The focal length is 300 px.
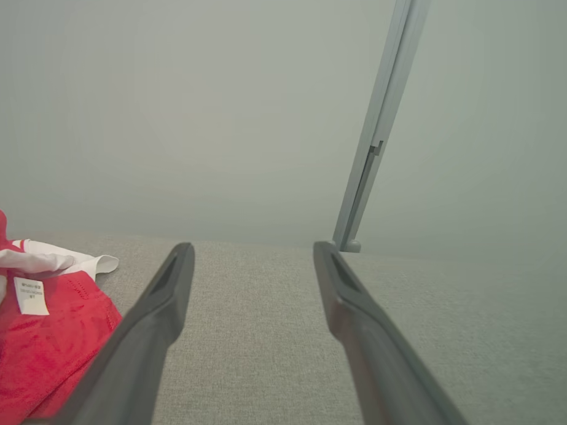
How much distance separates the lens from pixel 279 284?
0.362 m

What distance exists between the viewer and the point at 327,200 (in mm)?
746

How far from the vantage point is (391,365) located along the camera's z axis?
0.064 m

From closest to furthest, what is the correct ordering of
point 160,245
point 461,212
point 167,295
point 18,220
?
point 167,295
point 160,245
point 18,220
point 461,212

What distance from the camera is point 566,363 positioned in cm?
32.1

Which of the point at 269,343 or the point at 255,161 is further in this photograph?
the point at 255,161

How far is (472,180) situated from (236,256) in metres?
0.664

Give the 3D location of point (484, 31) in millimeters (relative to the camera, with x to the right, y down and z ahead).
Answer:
(410, -370, 628)

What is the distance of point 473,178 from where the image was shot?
77.9cm

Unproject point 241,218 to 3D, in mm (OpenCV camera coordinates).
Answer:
(-104, 16, 733)

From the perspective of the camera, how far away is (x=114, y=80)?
564 millimetres

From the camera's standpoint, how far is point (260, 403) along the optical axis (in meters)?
0.222

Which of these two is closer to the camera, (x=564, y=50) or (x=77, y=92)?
(x=77, y=92)

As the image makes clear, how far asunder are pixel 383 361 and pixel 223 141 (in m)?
0.630

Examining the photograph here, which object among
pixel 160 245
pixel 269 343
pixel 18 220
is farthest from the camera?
pixel 18 220

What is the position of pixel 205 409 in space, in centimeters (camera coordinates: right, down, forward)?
(-5.5, 14.0, 21.1)

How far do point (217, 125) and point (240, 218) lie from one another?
0.227 metres

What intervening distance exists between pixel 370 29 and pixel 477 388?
0.604 meters

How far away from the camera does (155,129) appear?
2.022 feet

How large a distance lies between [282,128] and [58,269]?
498mm

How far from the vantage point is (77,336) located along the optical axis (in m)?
0.211

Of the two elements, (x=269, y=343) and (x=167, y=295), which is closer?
(x=167, y=295)

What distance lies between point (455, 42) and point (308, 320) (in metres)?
0.649
